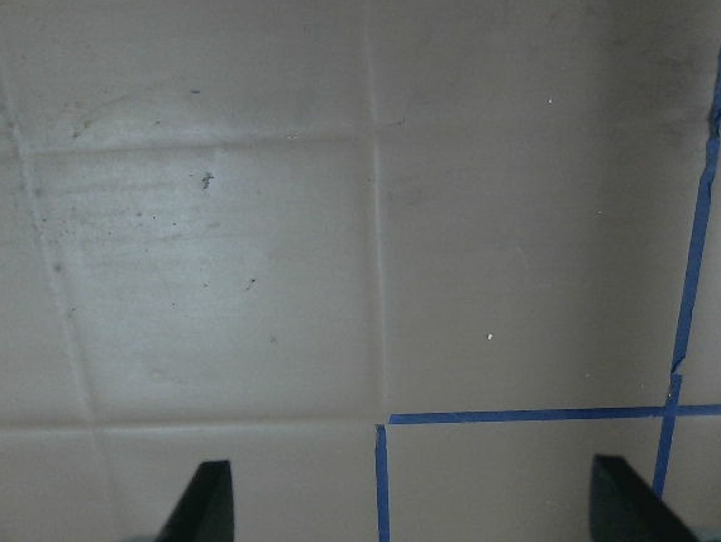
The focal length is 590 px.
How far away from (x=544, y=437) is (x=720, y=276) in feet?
0.615

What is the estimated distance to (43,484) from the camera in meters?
0.533

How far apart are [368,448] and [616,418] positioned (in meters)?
0.209

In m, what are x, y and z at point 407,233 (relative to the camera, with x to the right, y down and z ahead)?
(0.035, -0.028, 0.432)

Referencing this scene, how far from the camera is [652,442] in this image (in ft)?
1.623

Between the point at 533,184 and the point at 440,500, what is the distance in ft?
0.954

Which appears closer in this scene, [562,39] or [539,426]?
[562,39]

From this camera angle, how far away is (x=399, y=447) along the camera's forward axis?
503 mm

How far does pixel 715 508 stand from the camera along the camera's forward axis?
1.702 ft

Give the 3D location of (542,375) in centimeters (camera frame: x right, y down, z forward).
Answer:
(14.6, 8.4, 47.1)

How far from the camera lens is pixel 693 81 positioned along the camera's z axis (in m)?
0.387

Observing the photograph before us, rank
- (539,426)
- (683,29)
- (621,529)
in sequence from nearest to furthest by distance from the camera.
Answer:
1. (621,529)
2. (683,29)
3. (539,426)

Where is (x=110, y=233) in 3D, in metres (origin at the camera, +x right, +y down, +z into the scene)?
(-0.189, -0.028, 0.444)

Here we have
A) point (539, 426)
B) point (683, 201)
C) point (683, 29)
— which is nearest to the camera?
point (683, 29)

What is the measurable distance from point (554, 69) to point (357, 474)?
14.28 inches

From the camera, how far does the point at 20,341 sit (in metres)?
0.480

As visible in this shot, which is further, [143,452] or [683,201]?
[143,452]

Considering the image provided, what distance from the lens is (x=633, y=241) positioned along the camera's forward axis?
16.86 inches

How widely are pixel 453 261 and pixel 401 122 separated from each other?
110mm

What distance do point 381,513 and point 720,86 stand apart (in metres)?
0.433

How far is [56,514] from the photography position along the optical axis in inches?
21.47

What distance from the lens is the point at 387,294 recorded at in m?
0.451
